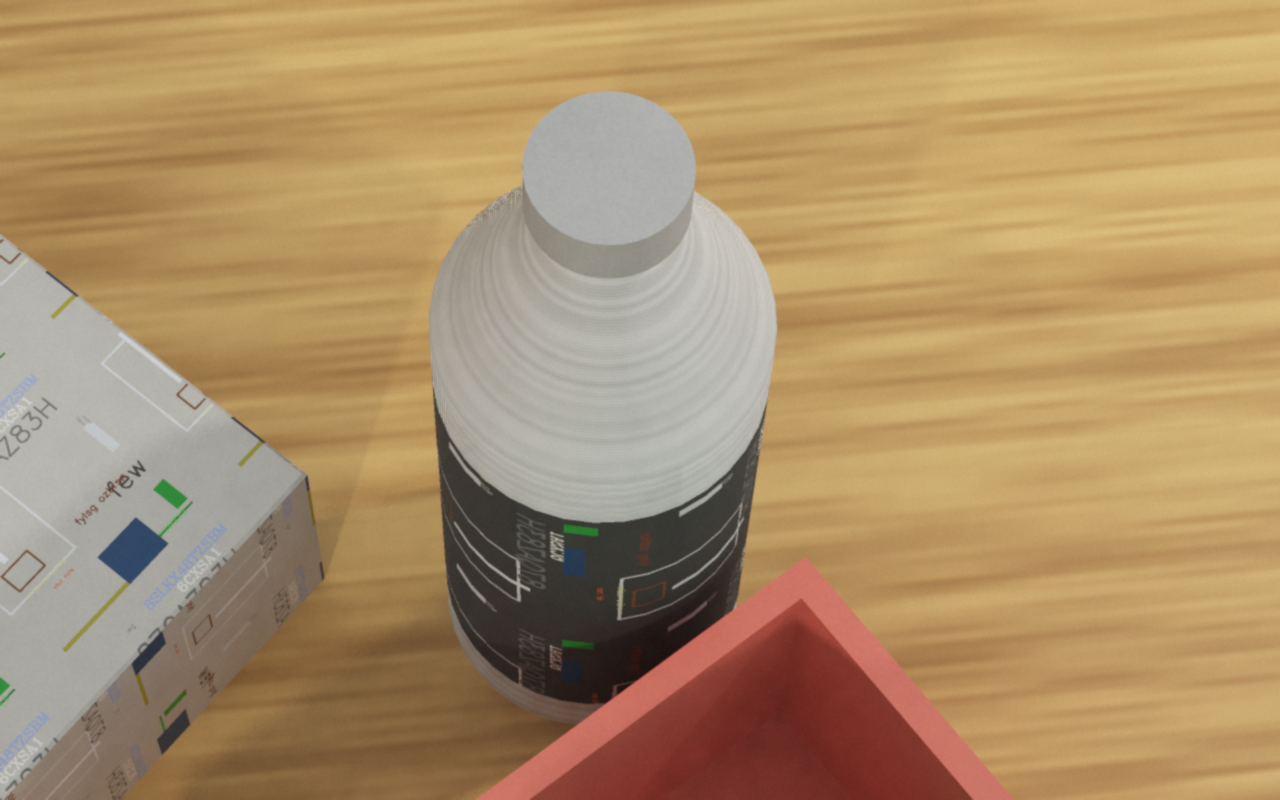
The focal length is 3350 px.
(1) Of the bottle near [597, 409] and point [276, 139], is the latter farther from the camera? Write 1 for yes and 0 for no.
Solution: 1
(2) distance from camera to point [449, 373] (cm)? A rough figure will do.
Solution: About 62 cm.
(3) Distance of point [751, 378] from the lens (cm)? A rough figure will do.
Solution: About 63 cm.
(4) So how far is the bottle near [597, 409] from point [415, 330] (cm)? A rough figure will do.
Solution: About 19 cm.
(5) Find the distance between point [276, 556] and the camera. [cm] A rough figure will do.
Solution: About 72 cm.
